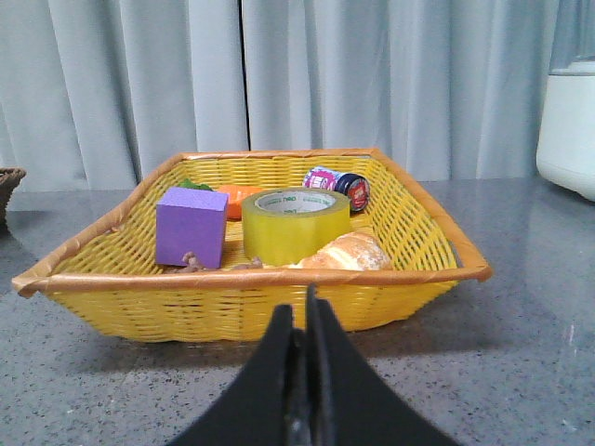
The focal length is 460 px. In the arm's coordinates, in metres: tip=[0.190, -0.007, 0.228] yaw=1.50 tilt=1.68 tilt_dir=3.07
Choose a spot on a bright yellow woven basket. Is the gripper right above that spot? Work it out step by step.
Bright yellow woven basket: pixel (251, 302)
Where the gripper would land: below the image
Offset right in the image ≈ -0.036 m
Offset up in the image ≈ 0.152 m
Image right, in the arm's axes = (cos(yaw), sin(yaw)) = (cos(1.50), sin(1.50)) = (0.071, 0.997)
Image up, in the arm's axes = (-sin(yaw), cos(yaw)) = (-0.997, 0.071)
Move = offset right · image right + offset up · image up = -0.036 · (0.071, 0.997) + 0.152 · (-0.997, 0.071) = (-0.154, -0.025) m
Target = tip + move = (0.190, -0.007) + (-0.154, -0.025) = (0.036, -0.032) m
Distance to move = √((-0.154)² + (-0.025)²) = 0.156 m
Lined up (within 0.02 m)? 0.156 ≥ 0.02, so no
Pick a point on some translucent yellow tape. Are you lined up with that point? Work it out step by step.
Translucent yellow tape: pixel (297, 226)
Where the gripper would land: below the image
Offset right in the image ≈ -0.008 m
Offset up in the image ≈ 0.292 m
Image right, in the arm's axes = (cos(yaw), sin(yaw)) = (cos(1.50), sin(1.50)) = (0.071, 0.997)
Image up, in the arm's axes = (-sin(yaw), cos(yaw)) = (-0.997, 0.071)
Move = offset right · image right + offset up · image up = -0.008 · (0.071, 0.997) + 0.292 · (-0.997, 0.071) = (-0.292, 0.013) m
Target = tip + move = (0.190, -0.007) + (-0.292, 0.013) = (-0.102, 0.006) m
Distance to move = √((-0.292)² + 0.013²) = 0.292 m
Lined up (within 0.02 m)? 0.292 ≥ 0.02, so no
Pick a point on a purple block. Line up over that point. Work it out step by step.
Purple block: pixel (192, 228)
Where the gripper would land: below the image
Offset right in the image ≈ -0.103 m
Offset up in the image ≈ 0.294 m
Image right, in the arm's axes = (cos(yaw), sin(yaw)) = (cos(1.50), sin(1.50)) = (0.071, 0.997)
Image up, in the arm's axes = (-sin(yaw), cos(yaw)) = (-0.997, 0.071)
Move = offset right · image right + offset up · image up = -0.103 · (0.071, 0.997) + 0.294 · (-0.997, 0.071) = (-0.300, -0.082) m
Target = tip + move = (0.190, -0.007) + (-0.300, -0.082) = (-0.110, -0.089) m
Distance to move = √((-0.300)² + (-0.082)²) = 0.311 m
Already lined up (within 0.02 m)? 0.311 ≥ 0.02, so no
